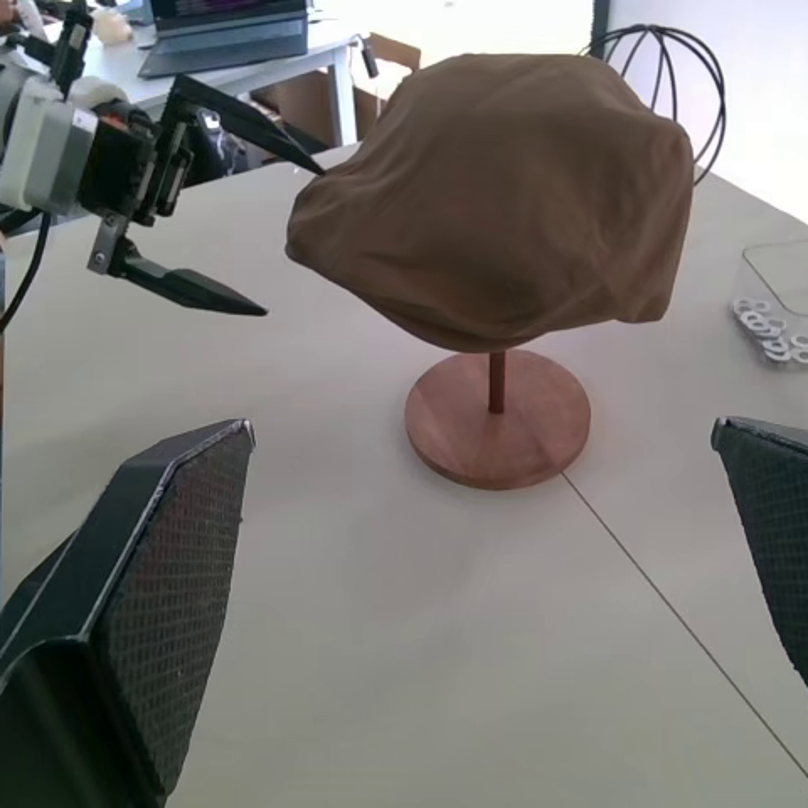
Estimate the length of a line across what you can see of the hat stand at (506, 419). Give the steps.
Real span ≈ 14.3 cm
Edges: (404, 419), (590, 419)
Span in the image = 590 - 404 = 186 px
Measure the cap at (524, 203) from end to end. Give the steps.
Real span ≈ 21.2 cm
Edges: (295, 203), (691, 203)
Span in the image = 691 - 295 = 396 px
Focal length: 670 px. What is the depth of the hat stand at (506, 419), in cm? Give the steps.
Depth = focal length * real span / span in the image = 670 * 14.3 / 186 = 51.5 cm
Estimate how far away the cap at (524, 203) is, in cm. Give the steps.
Depth = focal length * real span / span in the image = 670 * 21.2 / 396 = 35.9 cm
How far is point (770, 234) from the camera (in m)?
0.694
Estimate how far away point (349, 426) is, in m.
0.543
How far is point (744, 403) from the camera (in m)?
0.519
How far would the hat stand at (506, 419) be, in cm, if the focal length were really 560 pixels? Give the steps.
Depth = focal length * real span / span in the image = 560 * 14.3 / 186 = 43.1 cm
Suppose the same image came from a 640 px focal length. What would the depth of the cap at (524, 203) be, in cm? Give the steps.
Depth = focal length * real span / span in the image = 640 * 21.2 / 396 = 34.3 cm
